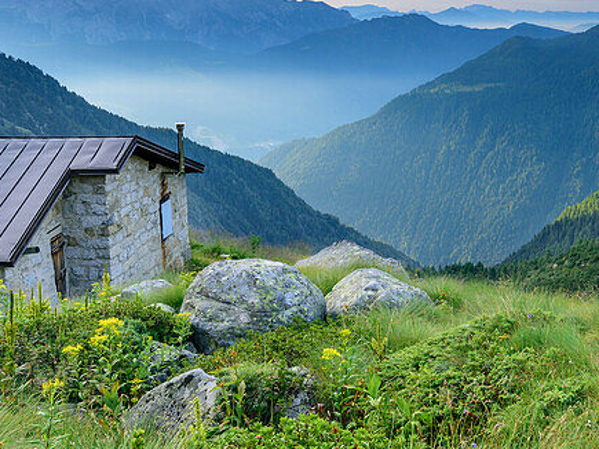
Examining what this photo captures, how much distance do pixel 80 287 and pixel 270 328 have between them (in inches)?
436

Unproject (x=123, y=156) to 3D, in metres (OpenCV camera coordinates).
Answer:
(-4.46, -1.97, 19.50)

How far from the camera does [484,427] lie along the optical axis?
513cm

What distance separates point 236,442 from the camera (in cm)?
460

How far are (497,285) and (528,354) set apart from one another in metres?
7.59

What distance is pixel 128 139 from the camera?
1986 centimetres

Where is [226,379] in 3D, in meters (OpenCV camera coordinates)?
(-0.51, 1.27, 6.17)

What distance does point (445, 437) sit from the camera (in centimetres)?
488

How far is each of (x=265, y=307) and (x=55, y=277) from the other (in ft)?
34.7

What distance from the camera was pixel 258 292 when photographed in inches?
417

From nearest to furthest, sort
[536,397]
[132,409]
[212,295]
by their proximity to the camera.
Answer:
[536,397] < [132,409] < [212,295]

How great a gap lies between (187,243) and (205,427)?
2060 centimetres

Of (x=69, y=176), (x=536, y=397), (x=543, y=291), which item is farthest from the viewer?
(x=69, y=176)

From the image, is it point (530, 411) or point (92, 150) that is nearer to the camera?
point (530, 411)

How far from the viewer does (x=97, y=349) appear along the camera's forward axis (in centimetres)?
756

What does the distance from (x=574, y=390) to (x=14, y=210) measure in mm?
15551

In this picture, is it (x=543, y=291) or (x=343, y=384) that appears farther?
(x=543, y=291)

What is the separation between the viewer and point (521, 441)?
489cm

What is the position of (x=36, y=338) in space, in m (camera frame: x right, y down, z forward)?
(-2.67, 1.14, 8.44)

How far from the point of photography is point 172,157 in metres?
22.8

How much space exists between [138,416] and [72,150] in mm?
14450

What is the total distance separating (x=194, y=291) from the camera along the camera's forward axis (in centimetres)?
1094

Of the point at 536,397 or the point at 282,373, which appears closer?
the point at 536,397
